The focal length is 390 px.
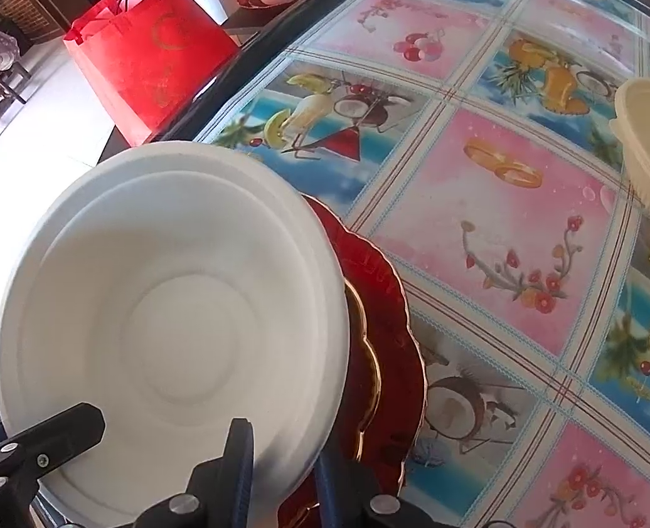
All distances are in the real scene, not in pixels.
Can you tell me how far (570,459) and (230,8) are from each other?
5.807 feet

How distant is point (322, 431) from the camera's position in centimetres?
10.1

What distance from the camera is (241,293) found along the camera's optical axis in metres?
0.17

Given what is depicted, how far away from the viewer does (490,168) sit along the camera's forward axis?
22.0 cm

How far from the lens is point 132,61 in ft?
1.49

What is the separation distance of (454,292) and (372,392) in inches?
3.20

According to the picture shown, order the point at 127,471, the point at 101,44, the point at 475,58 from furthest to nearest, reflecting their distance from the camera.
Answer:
the point at 101,44
the point at 475,58
the point at 127,471

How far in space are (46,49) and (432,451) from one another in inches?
155.90

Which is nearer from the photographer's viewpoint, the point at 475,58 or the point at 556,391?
the point at 556,391

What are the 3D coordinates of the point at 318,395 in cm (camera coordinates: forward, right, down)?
(10.3, -0.1, 3.6)

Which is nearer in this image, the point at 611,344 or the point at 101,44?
the point at 611,344

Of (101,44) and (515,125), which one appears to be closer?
(515,125)

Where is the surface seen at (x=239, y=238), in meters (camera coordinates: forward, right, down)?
(0.152, -0.034, -0.011)

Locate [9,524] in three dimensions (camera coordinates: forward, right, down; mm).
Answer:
(57, -81, 64)

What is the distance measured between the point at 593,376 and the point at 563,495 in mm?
62

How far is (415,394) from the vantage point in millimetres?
133

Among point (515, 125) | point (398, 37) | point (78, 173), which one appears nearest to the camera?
point (515, 125)

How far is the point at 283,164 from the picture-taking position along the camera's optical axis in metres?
0.25

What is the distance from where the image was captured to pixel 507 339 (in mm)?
178

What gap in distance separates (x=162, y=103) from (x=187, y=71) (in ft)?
0.21

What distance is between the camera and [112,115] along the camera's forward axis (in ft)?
1.91

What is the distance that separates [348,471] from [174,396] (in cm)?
10.1

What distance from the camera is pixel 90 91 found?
1752mm
